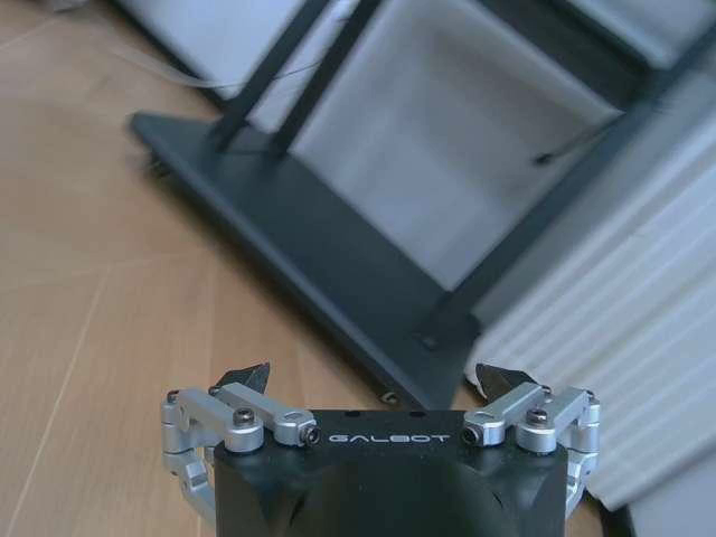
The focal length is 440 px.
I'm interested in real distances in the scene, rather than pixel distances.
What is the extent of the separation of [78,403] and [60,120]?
1.597 ft

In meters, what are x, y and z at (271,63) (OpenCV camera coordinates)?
(-0.139, -0.359, 0.749)

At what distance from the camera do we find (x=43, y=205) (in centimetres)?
52.7

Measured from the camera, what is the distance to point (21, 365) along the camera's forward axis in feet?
1.258

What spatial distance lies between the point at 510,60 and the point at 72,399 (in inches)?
35.99

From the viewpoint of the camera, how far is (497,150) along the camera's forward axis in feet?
2.980

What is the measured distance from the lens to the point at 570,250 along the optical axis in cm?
77.9

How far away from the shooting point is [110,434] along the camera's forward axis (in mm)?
388

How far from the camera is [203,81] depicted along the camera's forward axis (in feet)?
3.787

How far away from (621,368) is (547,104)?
513mm

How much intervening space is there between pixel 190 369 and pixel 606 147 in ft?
2.032

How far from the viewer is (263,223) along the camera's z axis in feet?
2.240

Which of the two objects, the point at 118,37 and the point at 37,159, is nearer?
the point at 37,159

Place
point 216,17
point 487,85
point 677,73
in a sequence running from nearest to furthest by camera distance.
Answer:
point 677,73 → point 487,85 → point 216,17

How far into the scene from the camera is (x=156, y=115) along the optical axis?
0.717 meters

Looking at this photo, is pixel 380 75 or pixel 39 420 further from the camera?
pixel 380 75

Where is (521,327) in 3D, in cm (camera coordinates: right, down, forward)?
(31.8, 10.4, 81.8)

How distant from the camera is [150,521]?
0.357 meters

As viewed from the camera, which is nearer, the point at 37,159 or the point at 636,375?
the point at 37,159

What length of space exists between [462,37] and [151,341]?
2.719ft

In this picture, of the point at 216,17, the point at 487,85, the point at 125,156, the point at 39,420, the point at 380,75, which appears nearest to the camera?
the point at 39,420

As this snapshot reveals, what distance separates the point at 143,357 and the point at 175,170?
316mm

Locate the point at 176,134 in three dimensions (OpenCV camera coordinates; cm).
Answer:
(-28.9, -22.5, 71.6)
